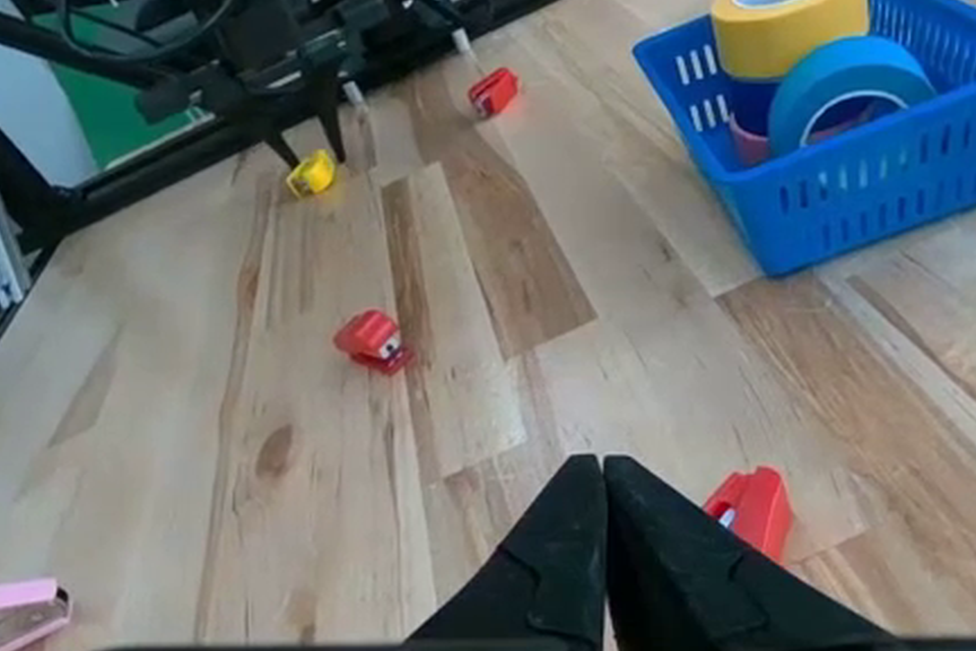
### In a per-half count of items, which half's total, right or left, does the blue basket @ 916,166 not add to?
left

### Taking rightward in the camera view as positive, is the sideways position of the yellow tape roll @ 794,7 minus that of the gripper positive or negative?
positive

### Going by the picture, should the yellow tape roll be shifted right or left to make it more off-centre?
right

